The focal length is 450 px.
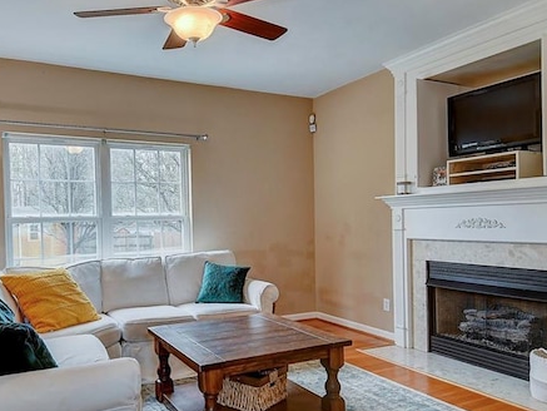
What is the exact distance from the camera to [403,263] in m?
4.25

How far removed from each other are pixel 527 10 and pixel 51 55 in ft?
12.0

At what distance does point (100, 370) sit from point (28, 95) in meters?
3.14

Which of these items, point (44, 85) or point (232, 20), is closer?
point (232, 20)

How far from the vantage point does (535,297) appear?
3316 mm

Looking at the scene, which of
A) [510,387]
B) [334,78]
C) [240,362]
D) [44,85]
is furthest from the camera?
[334,78]

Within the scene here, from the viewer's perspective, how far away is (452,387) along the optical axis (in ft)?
10.5

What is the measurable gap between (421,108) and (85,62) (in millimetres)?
3024

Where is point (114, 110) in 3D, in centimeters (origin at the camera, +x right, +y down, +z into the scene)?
(-155, -92, 433)

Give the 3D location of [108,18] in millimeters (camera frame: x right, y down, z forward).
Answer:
(-1158, -1306, 3138)

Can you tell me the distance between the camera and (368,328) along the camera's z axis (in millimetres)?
4759

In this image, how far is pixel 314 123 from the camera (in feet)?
18.1

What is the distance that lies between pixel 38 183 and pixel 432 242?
3.55m

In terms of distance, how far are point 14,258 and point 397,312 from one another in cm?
351

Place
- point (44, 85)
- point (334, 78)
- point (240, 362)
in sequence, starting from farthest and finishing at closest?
point (334, 78)
point (44, 85)
point (240, 362)

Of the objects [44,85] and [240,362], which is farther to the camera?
[44,85]

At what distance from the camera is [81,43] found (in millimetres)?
3564

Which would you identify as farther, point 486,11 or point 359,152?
point 359,152

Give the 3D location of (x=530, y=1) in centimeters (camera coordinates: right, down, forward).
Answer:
(170, -135, 323)

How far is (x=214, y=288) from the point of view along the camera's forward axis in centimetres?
392

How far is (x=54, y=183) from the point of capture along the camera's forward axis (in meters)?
4.05

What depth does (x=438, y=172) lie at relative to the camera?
4.06 meters

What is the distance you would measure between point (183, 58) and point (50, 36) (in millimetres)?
1084
